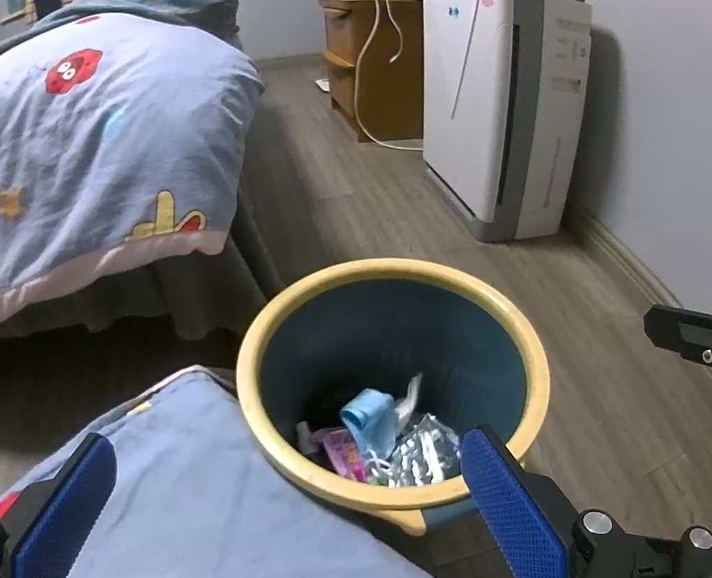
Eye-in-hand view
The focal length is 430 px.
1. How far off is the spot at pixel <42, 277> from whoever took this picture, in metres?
0.377 m
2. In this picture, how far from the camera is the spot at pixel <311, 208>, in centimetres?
106.8 cm
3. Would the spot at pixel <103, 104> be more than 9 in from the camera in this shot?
yep
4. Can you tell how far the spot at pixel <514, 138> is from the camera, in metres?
0.798 m
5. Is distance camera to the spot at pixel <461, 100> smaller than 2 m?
yep
